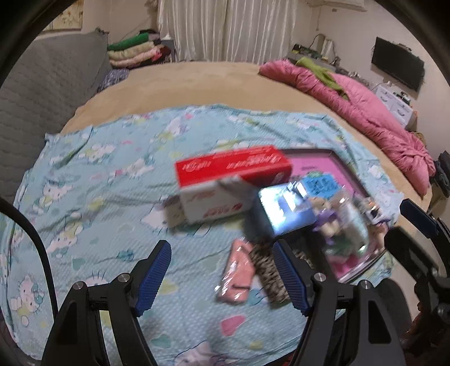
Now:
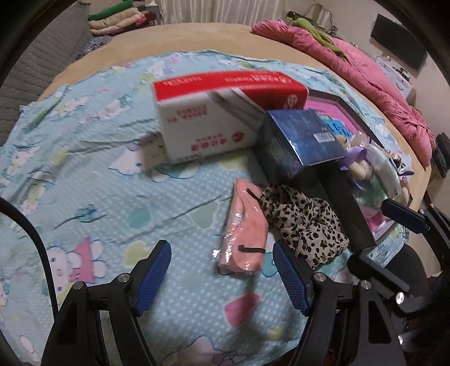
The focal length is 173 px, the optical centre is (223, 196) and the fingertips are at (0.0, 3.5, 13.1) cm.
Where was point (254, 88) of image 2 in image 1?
[249, 173]
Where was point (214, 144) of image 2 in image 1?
[220, 211]
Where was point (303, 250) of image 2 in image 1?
[275, 289]
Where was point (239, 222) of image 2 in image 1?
[234, 269]
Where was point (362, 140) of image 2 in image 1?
[343, 196]
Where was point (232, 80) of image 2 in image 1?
[232, 166]
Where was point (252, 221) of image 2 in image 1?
[242, 268]
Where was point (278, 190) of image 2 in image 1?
[264, 247]
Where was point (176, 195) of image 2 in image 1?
[192, 249]
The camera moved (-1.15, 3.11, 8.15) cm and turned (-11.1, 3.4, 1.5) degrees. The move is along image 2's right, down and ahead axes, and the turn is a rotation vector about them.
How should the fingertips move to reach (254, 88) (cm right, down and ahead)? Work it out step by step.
Same point in image 1: (249, 173)
Lens distortion: too large to triangulate
Estimated depth: about 14.8 cm
Right of the camera: about 3.2 cm
Down from the camera: about -10.9 cm
From the fingertips = (right, down, depth) - fingertips = (3.2, -10.9, 14.8) - (0.0, 3.5, 13.1) = (3.2, -14.4, 1.7) cm
Would the fingertips close on that exact spot? no
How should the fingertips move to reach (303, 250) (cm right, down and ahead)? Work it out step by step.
Same point in image 1: (275, 289)
Lens distortion: large, but it mostly cancels out here
With the camera's turn undone = (275, 289) rotated by (11.1, -3.4, -1.5) degrees = (262, 247)
Parallax in x = 262 - 303 = -41 px
Pixels from centre = 262 - 223 = 39 px
Depth = (focal length * move right - pixels from centre * move ahead) / parallax = (173 * (-1.15) - 39 * 8.15) / (-41) = (-198.95 - 317.85) / (-41) = -516.8 / (-41) = 12.6 cm
Right of the camera: about 6.5 cm
Down from the camera: about 4.4 cm
From the fingertips = (right, down, depth) - fingertips = (6.5, 4.4, 12.6) - (0.0, 3.5, 13.1) = (6.5, 0.9, -0.5) cm
Would the fingertips close on that exact spot? no
